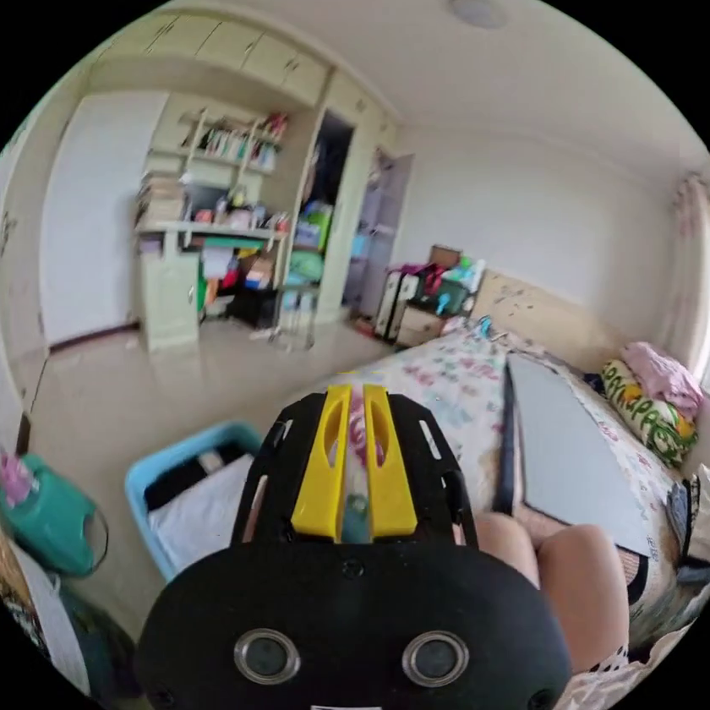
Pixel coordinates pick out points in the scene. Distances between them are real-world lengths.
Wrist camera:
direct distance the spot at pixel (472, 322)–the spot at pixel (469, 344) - 95 cm
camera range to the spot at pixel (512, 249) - 286 cm
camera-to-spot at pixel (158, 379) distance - 159 cm
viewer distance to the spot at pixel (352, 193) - 312 cm
